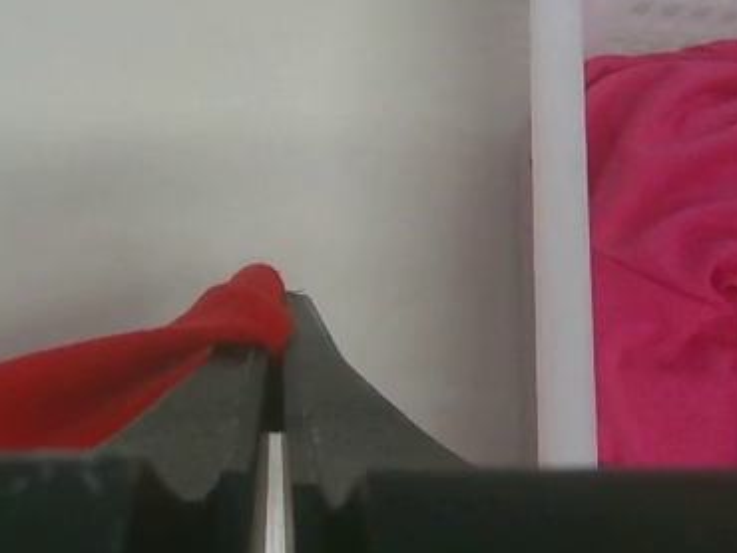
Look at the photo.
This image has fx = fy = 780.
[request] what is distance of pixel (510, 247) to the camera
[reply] 31.1 centimeters
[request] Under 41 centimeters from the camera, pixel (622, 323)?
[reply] Yep
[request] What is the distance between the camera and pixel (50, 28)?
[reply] 29.0 centimeters
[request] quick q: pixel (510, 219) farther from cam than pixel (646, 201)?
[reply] Yep
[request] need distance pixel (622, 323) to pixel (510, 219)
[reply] 11.9 centimeters
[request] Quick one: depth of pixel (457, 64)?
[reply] 32.1 centimeters
